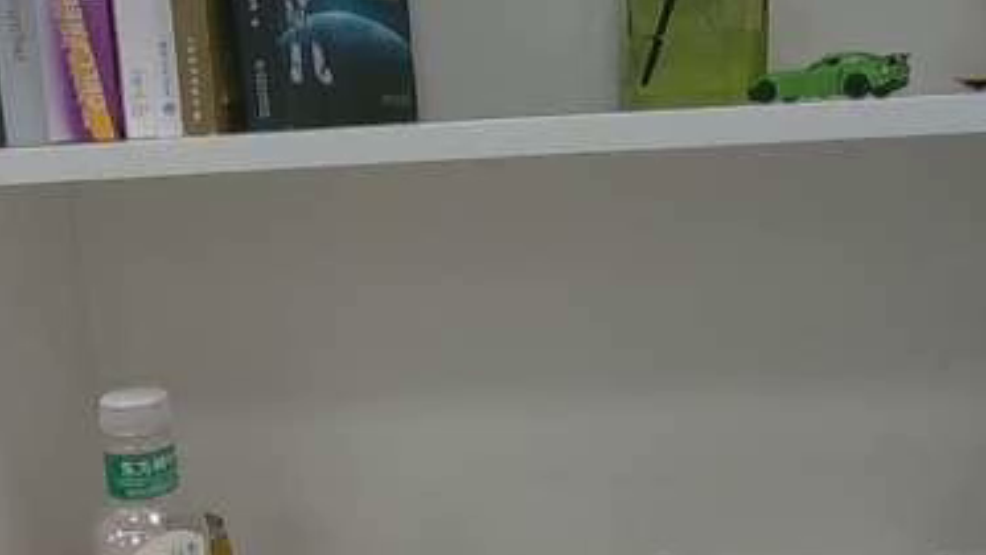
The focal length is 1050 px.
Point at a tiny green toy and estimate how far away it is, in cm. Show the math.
Location: (852, 75)
Endpoints: (759, 81), (906, 72)
Size in pixels = √((906 − 759)² + (81 − 72)²) = 147 px
Real size ≈ 6.6 cm
Depth = focal length × real size / size in pixels = 1050 × 6.6 / 147 = 47.1 cm
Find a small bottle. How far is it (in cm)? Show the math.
Location: (701, 51)
Endpoints: (627, 14), (767, 14)
Size in pixels = 767 − 627 = 140 px
Real size ≈ 8.5 cm
Depth = focal length × real size / size in pixels = 1050 × 8.5 / 140 = 63.8 cm
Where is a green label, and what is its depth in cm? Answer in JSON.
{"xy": [149, 479], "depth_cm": 55.6}
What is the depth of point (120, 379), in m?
0.65
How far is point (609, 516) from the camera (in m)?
0.75
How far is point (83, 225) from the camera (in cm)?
73.4
